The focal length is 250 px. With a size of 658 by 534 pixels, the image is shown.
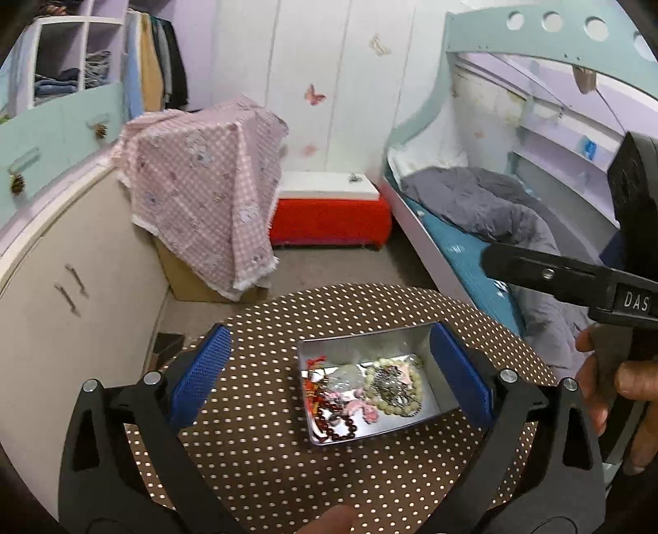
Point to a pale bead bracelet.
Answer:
[395,405]

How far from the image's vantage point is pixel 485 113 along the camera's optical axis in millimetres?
1377

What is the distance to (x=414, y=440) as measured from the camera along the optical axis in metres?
0.19

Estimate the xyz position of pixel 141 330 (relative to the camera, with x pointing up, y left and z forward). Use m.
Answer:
(-0.306, 0.752, 0.773)

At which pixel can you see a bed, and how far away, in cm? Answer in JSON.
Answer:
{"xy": [494, 230], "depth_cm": 98.2}

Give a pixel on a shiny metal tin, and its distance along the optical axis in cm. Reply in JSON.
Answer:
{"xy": [442, 397], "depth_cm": 21.4}

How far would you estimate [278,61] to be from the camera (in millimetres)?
1081

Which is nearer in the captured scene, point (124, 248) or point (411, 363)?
point (411, 363)

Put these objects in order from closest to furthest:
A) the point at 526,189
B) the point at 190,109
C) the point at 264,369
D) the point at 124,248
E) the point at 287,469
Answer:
the point at 287,469 → the point at 264,369 → the point at 124,248 → the point at 190,109 → the point at 526,189

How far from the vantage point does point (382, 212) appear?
140.4 cm

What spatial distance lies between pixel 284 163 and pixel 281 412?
58.07 inches

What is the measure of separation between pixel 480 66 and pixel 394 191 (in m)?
1.12

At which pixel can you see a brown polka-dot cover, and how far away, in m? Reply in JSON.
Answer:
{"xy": [263, 452], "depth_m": 0.173}

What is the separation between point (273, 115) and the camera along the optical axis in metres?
1.12

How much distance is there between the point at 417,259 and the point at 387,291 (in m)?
1.30

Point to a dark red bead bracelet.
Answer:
[335, 415]

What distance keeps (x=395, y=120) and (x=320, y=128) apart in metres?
0.47

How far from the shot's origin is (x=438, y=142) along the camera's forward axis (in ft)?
4.94

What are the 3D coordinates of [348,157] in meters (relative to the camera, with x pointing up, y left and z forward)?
(0.609, -0.119, 1.521)

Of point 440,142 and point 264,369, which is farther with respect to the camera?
point 440,142

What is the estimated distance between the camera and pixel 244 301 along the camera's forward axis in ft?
3.79

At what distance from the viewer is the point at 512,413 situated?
48 mm

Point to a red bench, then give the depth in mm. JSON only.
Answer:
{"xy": [329, 218], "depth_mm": 1375}
